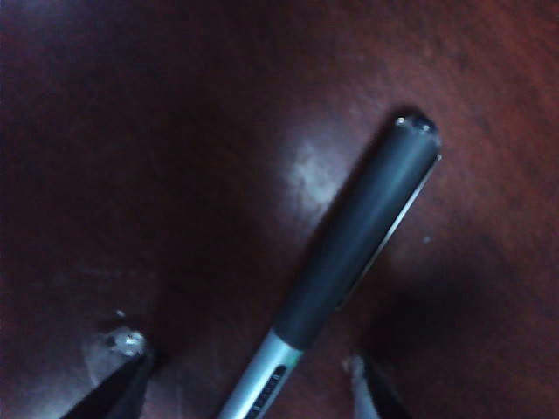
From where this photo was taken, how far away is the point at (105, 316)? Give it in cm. 10.1 cm
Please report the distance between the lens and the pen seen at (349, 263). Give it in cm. 9.3 cm
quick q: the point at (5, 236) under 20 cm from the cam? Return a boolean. True
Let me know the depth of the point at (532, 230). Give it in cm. 10.1 cm
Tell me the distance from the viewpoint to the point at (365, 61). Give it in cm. 8.9 cm
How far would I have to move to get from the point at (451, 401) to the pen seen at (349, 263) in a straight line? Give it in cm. 5.6 cm
